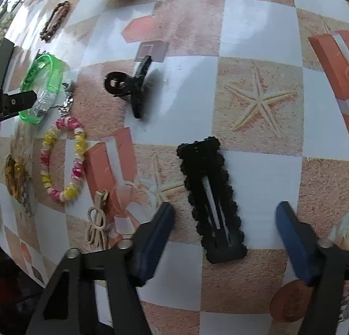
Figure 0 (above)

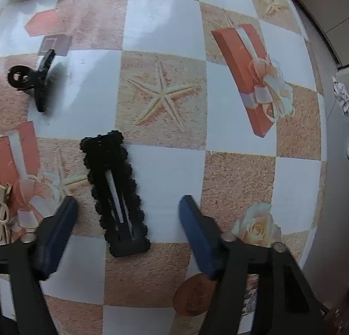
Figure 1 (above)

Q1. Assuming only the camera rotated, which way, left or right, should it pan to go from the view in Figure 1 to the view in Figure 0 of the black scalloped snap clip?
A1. left

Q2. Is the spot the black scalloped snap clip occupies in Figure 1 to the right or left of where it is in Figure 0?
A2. left

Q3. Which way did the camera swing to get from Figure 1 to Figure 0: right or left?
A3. left

